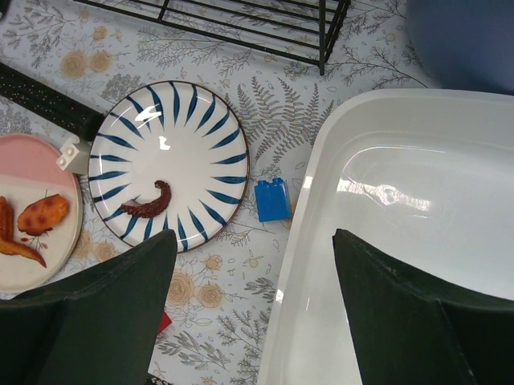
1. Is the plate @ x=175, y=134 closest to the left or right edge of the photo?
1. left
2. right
1. left
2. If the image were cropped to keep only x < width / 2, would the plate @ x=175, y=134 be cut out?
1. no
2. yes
1. no
